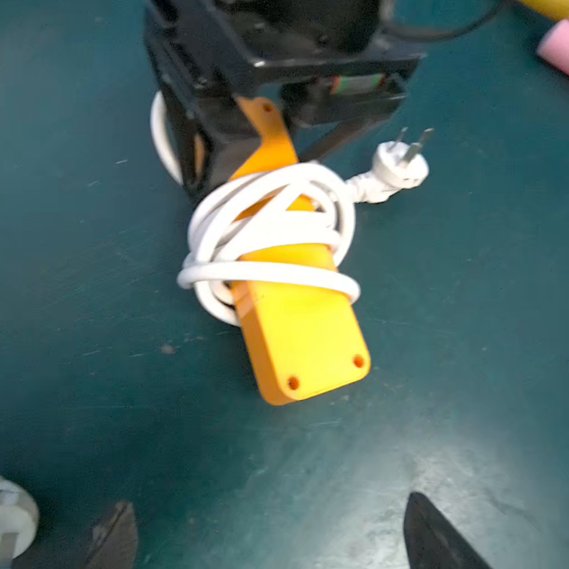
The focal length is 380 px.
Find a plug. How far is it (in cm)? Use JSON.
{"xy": [398, 169], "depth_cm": 23.0}
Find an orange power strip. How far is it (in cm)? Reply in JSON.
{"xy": [303, 332], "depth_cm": 17.6}
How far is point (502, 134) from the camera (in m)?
0.28
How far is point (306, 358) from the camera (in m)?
0.17
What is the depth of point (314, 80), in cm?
13.0
